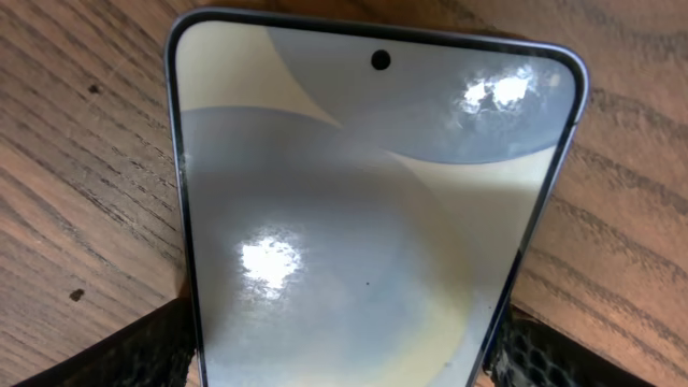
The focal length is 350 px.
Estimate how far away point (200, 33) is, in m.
0.063
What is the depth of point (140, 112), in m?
0.072
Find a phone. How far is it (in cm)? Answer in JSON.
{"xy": [371, 138], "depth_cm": 7.1}
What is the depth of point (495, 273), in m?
0.086
